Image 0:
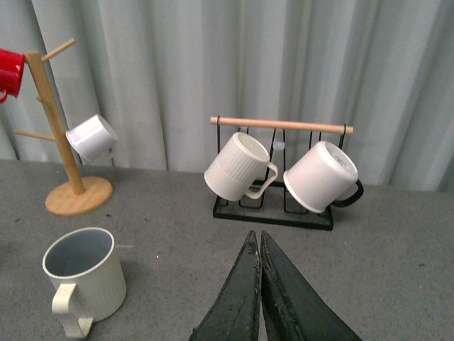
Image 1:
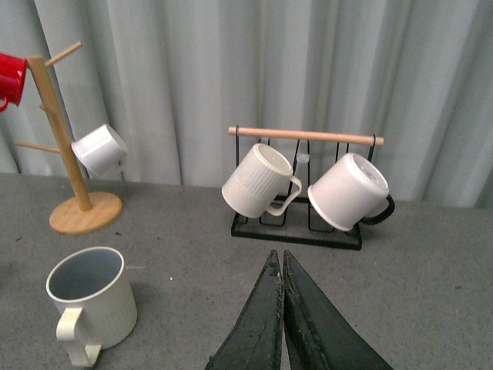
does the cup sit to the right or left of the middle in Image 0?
left
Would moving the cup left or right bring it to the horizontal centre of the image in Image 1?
right
